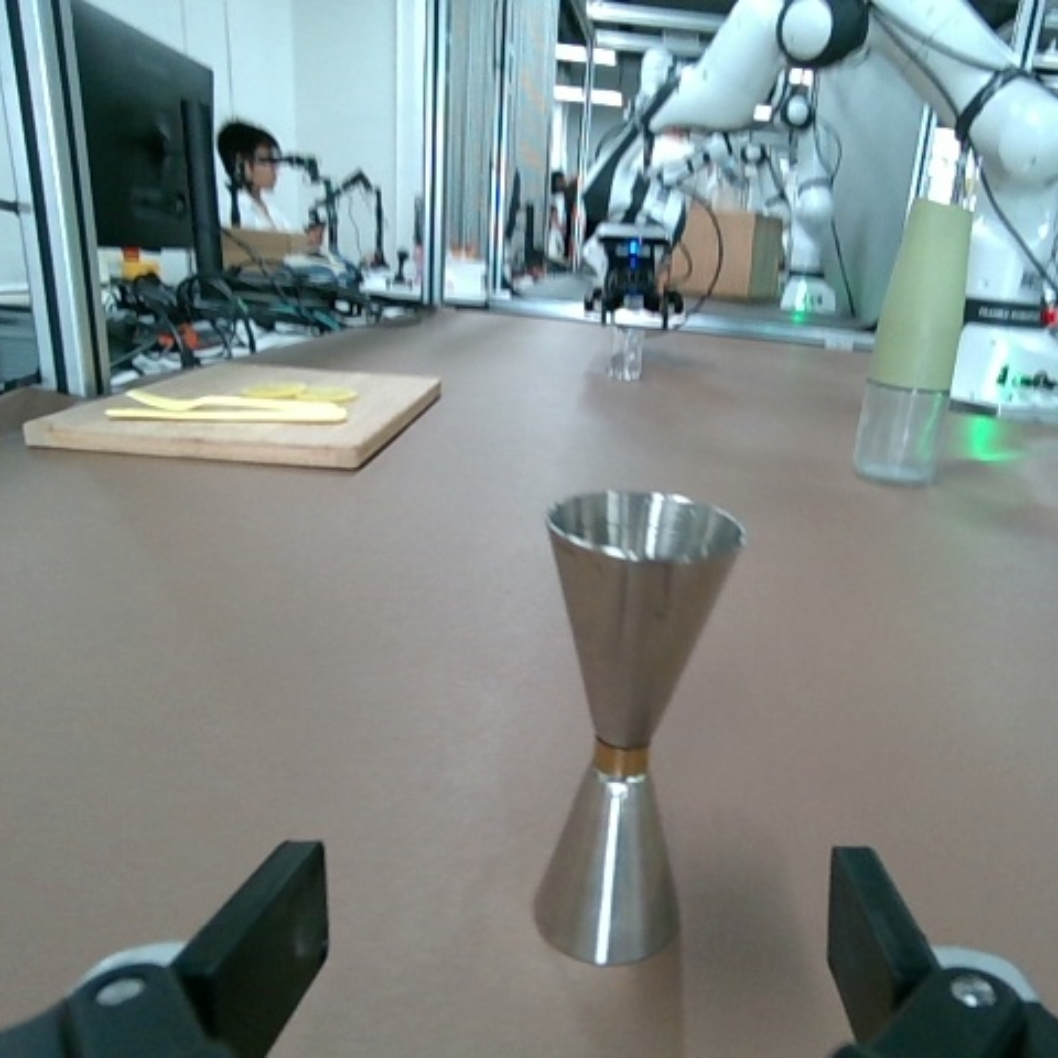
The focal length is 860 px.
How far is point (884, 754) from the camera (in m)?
0.325
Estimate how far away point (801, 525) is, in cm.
59.5
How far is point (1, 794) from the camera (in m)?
0.259
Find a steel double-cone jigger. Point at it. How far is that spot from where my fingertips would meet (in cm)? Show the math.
Where the fingertips would meet: pixel (582, 861), depth: about 16.4 cm
Steel double-cone jigger: pixel (629, 717), depth: about 20.4 cm
Forward = object depth - fingertip depth = 20.4 - 16.4 = 4.0 cm
Right of the fingertips: about 0.9 cm
Down from the fingertips: about -1.9 cm
Total distance = sqrt(forward^2 + right^2 + down^2) = sqrt(4.0^2 + 0.9^2 + (-1.9)^2) = 4.5 cm
